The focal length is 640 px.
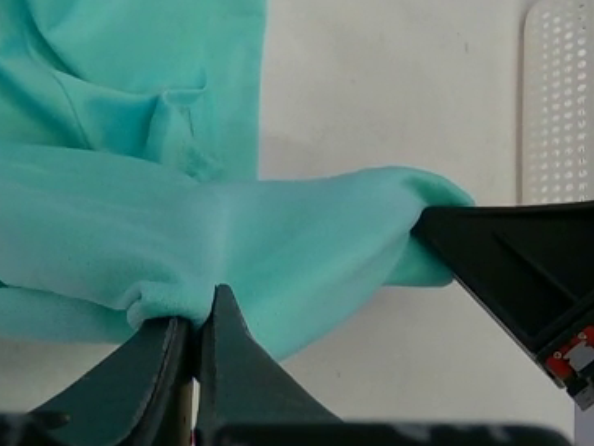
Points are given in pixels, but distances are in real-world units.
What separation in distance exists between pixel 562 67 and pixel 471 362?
0.969 feet

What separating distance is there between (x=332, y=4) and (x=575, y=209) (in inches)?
10.61

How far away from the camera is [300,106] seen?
1.412 ft

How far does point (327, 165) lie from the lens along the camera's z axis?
0.447 m

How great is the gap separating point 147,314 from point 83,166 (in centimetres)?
11.0

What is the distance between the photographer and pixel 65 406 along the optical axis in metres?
0.076

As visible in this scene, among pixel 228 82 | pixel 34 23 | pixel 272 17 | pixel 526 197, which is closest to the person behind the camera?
pixel 34 23

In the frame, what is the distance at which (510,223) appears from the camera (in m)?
0.271

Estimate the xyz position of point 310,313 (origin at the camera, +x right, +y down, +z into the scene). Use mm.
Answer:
(4, 28, 198)

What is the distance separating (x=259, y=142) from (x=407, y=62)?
19.1cm

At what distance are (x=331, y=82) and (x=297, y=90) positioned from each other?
38 mm

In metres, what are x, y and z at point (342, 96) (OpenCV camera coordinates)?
(0.032, -0.090, 0.464)

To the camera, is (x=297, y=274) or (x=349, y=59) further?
(x=349, y=59)

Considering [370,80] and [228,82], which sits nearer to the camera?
[228,82]

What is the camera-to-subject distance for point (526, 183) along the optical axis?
2.136ft

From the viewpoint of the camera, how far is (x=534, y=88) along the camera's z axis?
66.1 centimetres

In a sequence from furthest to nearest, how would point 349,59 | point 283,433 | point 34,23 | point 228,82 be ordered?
point 349,59
point 228,82
point 34,23
point 283,433

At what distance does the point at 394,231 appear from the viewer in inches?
9.97

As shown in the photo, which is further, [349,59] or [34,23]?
[349,59]

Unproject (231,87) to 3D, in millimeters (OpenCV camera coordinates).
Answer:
(-39, -80, 377)

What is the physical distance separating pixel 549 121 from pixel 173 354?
0.612 metres

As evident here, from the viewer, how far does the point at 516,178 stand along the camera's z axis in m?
0.659

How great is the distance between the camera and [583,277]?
0.250 metres
